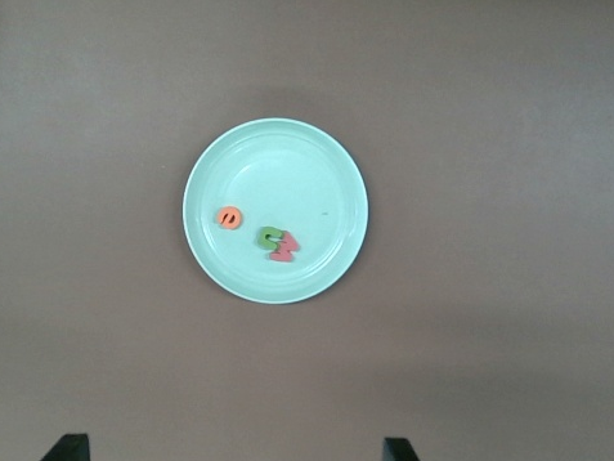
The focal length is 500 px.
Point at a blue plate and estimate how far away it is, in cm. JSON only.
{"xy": [291, 180], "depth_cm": 54.8}
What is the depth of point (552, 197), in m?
0.548
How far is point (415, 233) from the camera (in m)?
0.559
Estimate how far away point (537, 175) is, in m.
0.545
